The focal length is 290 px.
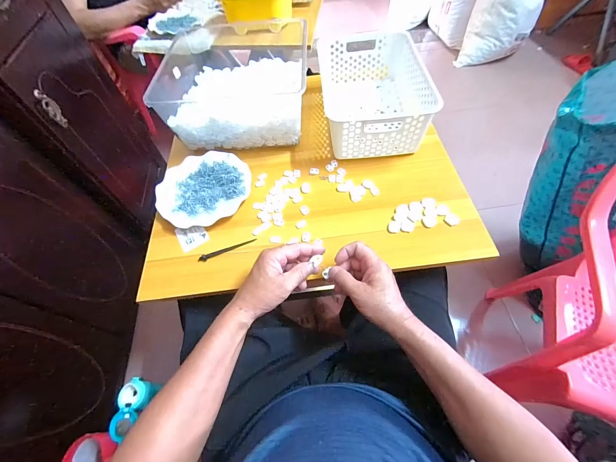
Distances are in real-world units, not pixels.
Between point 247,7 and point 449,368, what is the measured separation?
1.072 m

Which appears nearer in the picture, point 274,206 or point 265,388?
point 265,388

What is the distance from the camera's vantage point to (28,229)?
65.1 cm

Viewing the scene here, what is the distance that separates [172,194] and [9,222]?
0.364 m

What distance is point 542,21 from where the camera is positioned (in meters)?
1.695

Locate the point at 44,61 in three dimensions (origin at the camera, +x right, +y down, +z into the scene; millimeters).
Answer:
(-631, -407, 692)

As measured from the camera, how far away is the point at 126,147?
957 mm

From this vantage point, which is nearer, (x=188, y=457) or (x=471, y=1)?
(x=188, y=457)

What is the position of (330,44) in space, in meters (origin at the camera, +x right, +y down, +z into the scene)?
(0.053, -0.434, 0.670)

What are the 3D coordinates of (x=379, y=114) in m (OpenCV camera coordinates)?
(0.168, -0.272, 0.672)

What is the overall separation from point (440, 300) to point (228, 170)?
0.479m

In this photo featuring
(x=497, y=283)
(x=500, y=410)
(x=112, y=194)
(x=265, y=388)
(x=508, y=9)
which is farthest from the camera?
(x=508, y=9)

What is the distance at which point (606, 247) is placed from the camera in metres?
0.462

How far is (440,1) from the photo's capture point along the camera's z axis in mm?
1662

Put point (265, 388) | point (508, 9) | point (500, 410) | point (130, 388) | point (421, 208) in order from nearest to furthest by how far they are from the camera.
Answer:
point (500, 410) < point (265, 388) < point (421, 208) < point (130, 388) < point (508, 9)

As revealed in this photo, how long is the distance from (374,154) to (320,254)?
10.67 inches

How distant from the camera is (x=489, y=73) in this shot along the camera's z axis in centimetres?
156.5

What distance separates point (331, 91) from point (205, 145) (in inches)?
13.26

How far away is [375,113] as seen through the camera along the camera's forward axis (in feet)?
2.212

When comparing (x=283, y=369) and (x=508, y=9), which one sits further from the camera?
(x=508, y=9)

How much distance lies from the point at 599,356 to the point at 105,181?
4.115 ft

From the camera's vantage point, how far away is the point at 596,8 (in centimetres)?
144.2

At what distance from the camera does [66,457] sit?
0.585 meters
